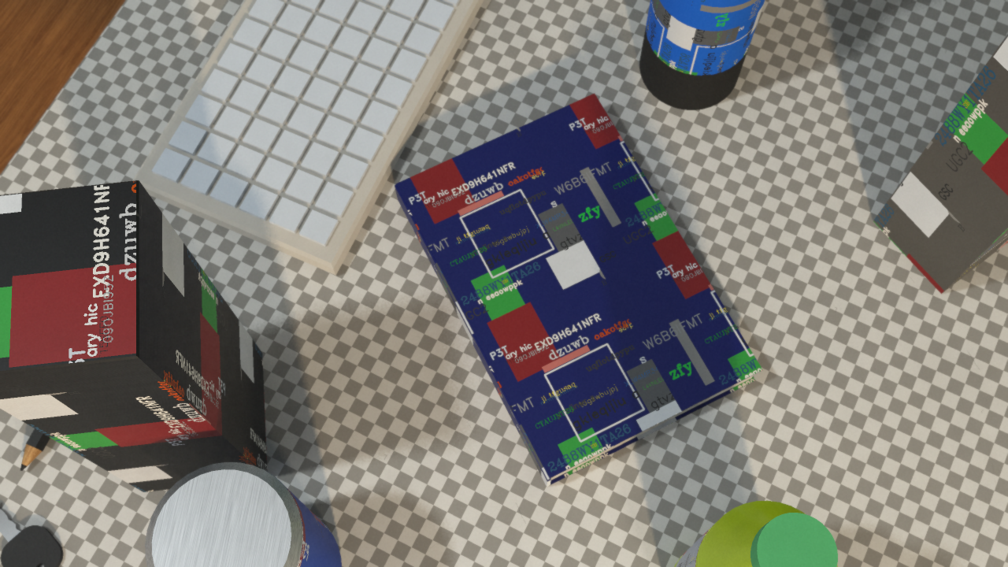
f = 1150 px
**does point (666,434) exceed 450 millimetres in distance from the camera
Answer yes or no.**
yes

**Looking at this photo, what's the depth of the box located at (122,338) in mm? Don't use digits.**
four hundred five millimetres

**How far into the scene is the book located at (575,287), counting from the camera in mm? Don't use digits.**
six hundred twenty-two millimetres

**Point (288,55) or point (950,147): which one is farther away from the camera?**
point (288,55)

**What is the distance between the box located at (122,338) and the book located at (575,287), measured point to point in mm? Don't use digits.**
two hundred seventy-eight millimetres

